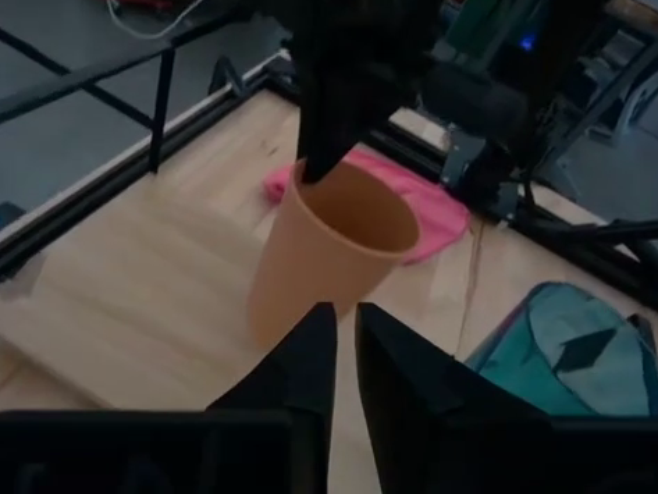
Find the distance between the orange cup and the camera. Use centimetres. Number only. 24.8
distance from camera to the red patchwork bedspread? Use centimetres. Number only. red patchwork bedspread not found
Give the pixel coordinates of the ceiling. ceiling not visible
